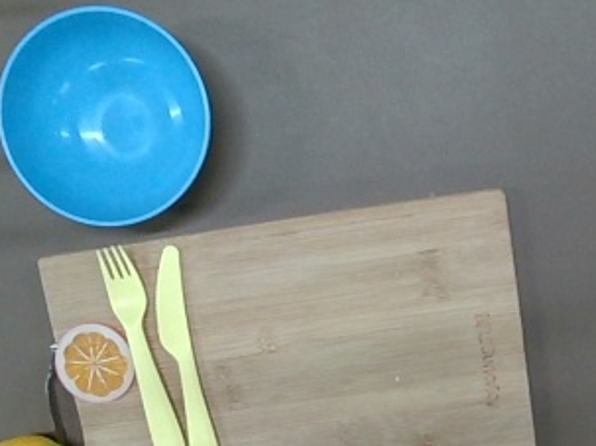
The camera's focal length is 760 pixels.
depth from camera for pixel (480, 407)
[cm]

52.8 centimeters

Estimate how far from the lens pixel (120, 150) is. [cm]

55.0 centimeters

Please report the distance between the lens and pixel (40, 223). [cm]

57.2 centimeters

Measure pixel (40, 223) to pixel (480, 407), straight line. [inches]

13.5 inches

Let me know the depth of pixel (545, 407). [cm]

53.2 centimeters

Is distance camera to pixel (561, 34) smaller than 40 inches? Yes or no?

Yes

